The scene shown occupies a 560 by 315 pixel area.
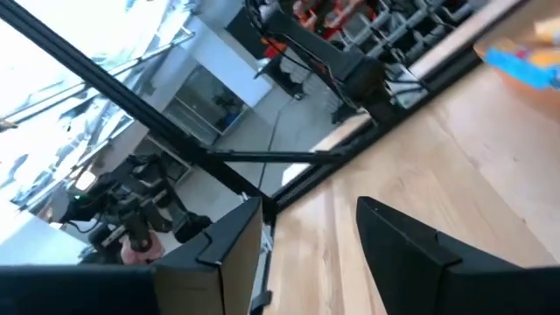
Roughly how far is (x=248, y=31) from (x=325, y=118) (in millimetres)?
1880

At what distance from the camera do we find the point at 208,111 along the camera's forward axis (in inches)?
207.05

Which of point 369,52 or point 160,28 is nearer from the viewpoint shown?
point 369,52

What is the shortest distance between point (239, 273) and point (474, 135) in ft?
1.452

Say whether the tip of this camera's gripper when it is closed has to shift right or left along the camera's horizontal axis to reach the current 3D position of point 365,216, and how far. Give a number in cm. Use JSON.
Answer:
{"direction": "right", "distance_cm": 1.8}

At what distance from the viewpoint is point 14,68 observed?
3.005 metres

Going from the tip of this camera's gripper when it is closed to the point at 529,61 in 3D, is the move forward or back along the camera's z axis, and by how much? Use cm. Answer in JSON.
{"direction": "forward", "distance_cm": 15.3}

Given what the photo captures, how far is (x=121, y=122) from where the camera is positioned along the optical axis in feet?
16.477

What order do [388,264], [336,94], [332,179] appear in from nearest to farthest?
[388,264]
[332,179]
[336,94]

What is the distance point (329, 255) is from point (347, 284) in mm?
75

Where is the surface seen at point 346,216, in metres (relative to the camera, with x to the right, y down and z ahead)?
(0.119, 0.103, 0.509)

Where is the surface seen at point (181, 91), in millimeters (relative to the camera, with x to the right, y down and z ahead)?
(-1815, -1242, 5133)

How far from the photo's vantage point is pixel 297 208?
26.59 inches

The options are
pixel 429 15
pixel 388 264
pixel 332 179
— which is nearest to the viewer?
pixel 388 264

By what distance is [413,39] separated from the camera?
6.282 ft

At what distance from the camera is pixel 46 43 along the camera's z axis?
53.6cm

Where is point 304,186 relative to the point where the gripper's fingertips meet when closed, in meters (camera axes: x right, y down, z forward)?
(0.045, 0.047, 0.572)

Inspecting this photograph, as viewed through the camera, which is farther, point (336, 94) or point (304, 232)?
point (336, 94)

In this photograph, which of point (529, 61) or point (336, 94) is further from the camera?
point (336, 94)

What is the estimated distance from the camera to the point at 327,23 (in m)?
2.034

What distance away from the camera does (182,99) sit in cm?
515.4

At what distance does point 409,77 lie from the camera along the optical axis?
0.600 metres

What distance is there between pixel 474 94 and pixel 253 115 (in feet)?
15.814

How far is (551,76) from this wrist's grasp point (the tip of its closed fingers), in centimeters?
27.1

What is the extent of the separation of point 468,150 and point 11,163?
5165 mm

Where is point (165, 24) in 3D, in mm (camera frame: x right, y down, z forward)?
(-2017, -2356, 4899)

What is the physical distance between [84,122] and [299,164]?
4.889 m
